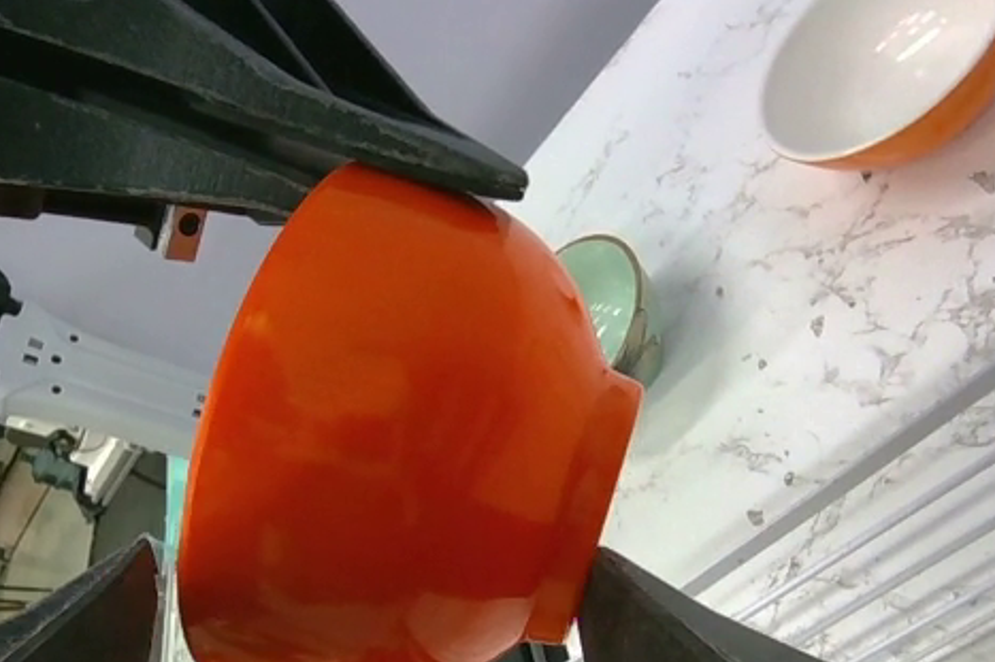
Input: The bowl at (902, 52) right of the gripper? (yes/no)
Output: Yes
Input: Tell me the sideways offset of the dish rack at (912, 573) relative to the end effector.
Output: For the dish rack at (912, 573): 8.2 inches to the right.
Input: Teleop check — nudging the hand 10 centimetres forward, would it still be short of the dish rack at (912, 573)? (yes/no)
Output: No
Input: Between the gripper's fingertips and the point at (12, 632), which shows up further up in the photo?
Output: In the photo, the gripper's fingertips appear further up.
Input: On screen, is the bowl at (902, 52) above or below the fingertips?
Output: In the photo, the bowl at (902, 52) is above the fingertips.
